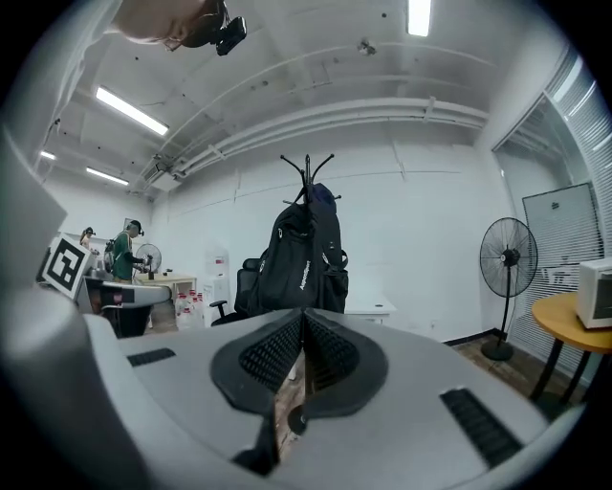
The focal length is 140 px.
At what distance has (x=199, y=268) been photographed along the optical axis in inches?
89.66

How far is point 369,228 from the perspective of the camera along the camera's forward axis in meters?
1.55

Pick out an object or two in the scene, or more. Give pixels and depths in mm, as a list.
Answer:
- backpack [304, 257]: 508 mm

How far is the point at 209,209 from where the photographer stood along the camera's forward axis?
94.89 inches

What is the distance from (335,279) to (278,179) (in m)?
1.94

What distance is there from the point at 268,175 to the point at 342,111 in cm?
136.7

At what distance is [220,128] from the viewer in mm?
1832

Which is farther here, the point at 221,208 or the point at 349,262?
the point at 221,208

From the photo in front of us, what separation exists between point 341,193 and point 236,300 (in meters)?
1.87

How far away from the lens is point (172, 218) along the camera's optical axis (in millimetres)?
2924

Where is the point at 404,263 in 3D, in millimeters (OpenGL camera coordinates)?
(1075, -251, -1370)

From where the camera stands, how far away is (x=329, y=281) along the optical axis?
17.34 inches

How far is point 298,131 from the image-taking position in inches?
63.47

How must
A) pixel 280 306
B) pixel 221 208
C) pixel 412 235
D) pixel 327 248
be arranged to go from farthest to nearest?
pixel 221 208
pixel 412 235
pixel 327 248
pixel 280 306

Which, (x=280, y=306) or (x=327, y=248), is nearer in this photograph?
(x=280, y=306)

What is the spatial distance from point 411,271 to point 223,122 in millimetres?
3402

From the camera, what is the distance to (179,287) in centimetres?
220.2

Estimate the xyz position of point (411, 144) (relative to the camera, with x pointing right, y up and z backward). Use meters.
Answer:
(1.442, 1.295, -1.485)
